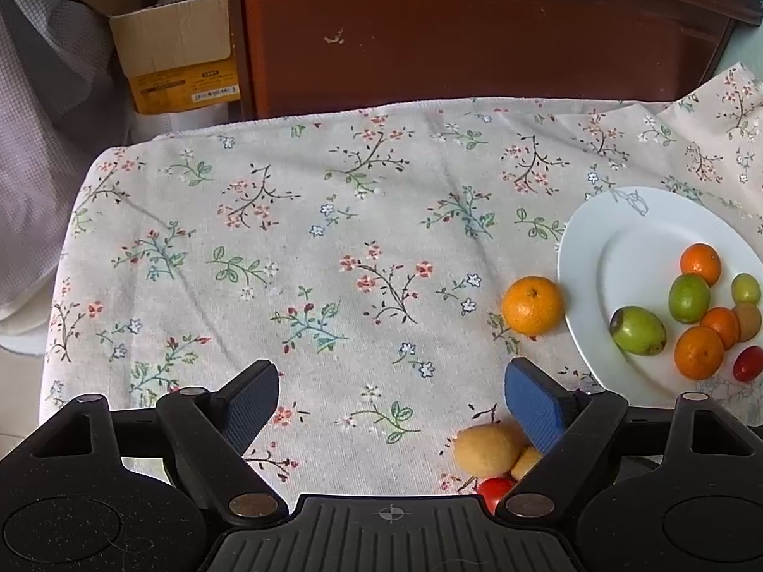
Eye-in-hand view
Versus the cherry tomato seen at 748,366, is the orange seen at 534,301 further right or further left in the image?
left
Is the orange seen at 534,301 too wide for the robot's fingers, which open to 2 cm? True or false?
true
